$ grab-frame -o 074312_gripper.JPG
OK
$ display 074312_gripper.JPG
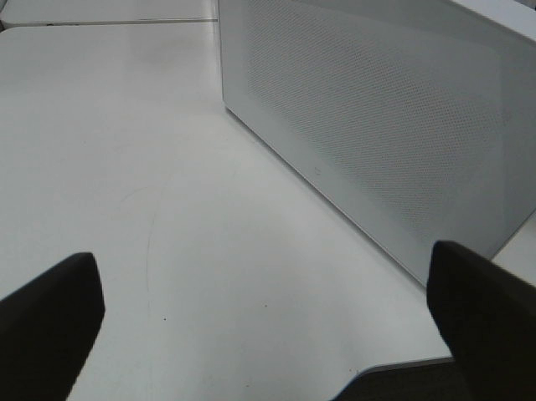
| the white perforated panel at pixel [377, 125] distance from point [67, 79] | 18 in |
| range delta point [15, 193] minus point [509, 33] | 9 in |
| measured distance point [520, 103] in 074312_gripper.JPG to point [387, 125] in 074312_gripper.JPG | 4 in |
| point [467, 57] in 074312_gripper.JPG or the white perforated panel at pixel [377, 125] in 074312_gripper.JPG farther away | the white perforated panel at pixel [377, 125] in 074312_gripper.JPG |
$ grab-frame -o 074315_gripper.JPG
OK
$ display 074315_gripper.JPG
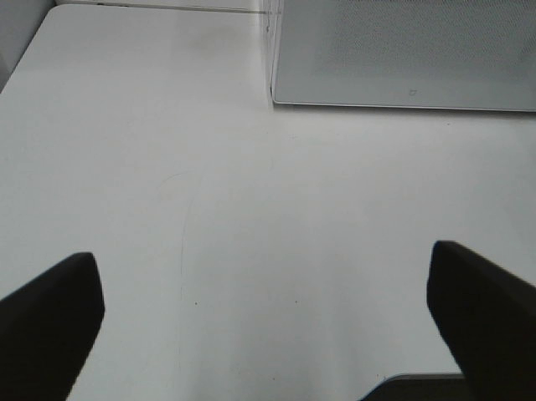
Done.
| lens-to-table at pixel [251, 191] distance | 18 in |
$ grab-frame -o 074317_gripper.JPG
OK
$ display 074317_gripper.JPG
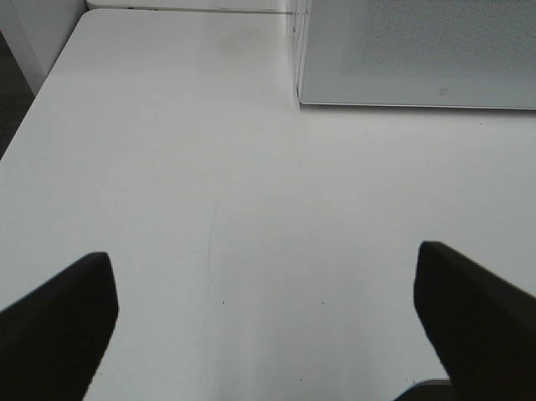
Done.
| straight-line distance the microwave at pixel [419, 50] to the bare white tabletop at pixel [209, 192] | 11 in |
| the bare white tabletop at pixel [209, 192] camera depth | 18 in |
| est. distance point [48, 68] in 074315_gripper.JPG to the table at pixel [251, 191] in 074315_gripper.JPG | 14 in |
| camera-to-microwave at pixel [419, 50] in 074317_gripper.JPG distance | 19 in |
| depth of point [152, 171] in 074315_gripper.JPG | 19 in |
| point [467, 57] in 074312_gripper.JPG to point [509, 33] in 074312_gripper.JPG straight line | 1 in |
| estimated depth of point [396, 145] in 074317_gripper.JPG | 20 in |
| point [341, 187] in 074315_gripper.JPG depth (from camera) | 19 in |
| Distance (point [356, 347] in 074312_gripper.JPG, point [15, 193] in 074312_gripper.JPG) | 15 in |
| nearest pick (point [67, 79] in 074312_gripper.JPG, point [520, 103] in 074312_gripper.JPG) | point [520, 103] in 074312_gripper.JPG |
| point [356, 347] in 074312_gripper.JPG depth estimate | 14 in |
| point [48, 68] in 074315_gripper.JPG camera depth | 23 in |
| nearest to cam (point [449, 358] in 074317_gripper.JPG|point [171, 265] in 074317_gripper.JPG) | point [449, 358] in 074317_gripper.JPG |
